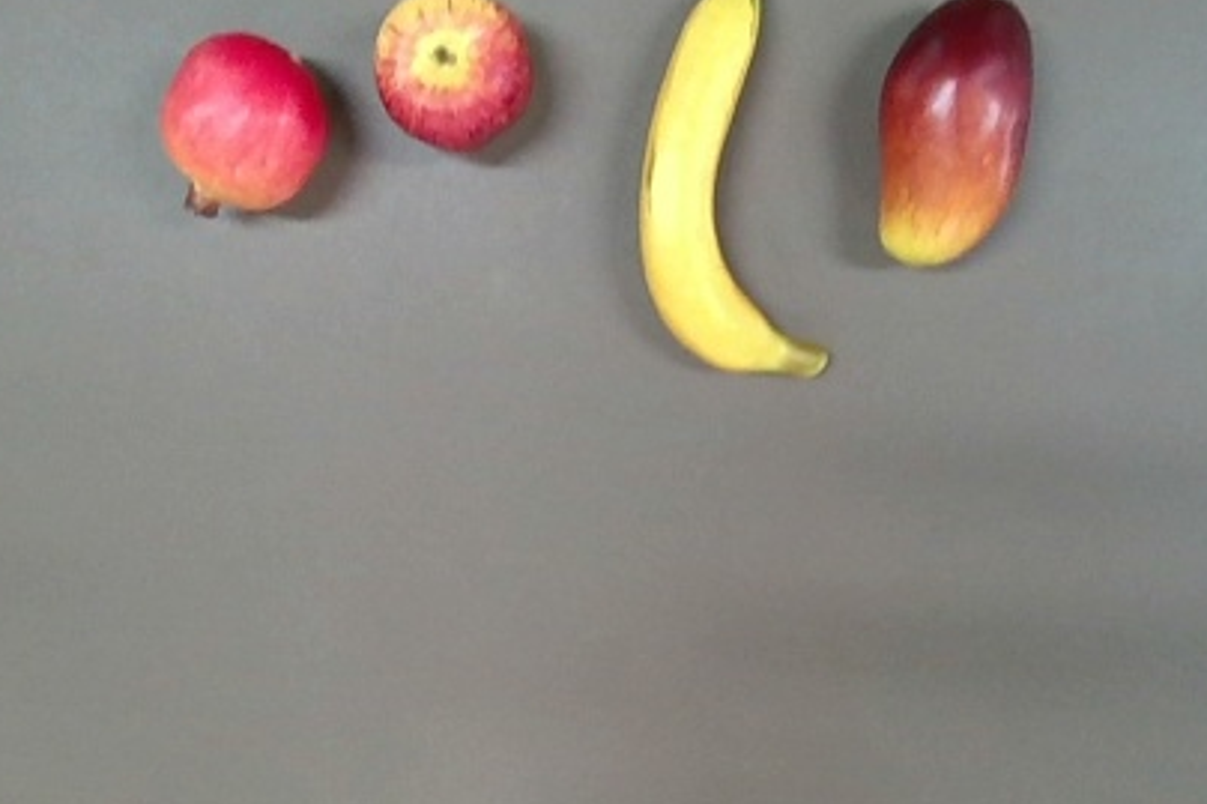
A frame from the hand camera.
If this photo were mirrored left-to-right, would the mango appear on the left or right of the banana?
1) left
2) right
1) left
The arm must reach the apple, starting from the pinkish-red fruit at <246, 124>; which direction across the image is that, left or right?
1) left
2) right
2) right
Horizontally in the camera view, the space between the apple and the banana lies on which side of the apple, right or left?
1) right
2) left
1) right
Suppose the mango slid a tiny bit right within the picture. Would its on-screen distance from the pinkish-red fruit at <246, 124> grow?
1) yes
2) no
1) yes
